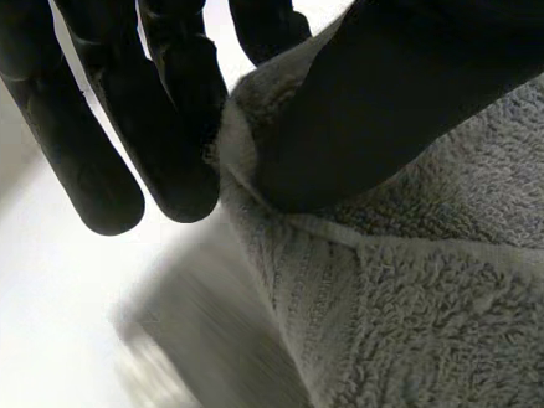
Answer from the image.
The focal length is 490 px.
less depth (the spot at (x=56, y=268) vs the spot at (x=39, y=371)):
spot at (x=39, y=371)
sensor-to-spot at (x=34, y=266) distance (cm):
48.0
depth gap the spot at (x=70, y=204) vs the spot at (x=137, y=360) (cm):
17.5
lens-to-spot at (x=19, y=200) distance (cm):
58.0
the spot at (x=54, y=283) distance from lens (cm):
44.4
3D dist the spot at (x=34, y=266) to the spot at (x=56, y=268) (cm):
4.3
